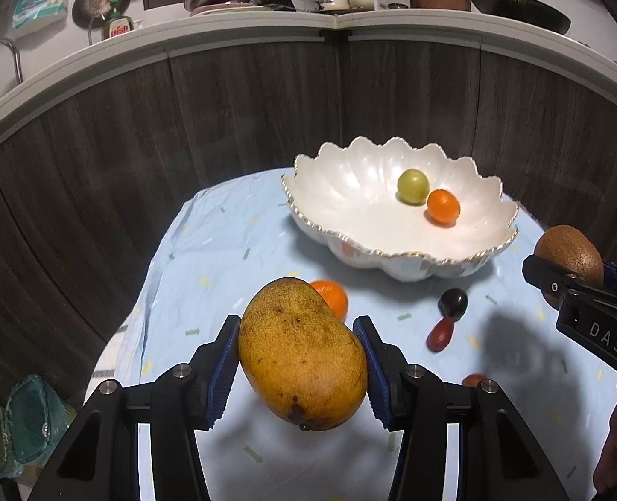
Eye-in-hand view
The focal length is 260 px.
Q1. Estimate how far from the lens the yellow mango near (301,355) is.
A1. 8.8 centimeters

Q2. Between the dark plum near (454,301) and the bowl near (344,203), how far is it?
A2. 20.5 centimeters

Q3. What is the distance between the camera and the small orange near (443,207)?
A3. 29.6 centimeters

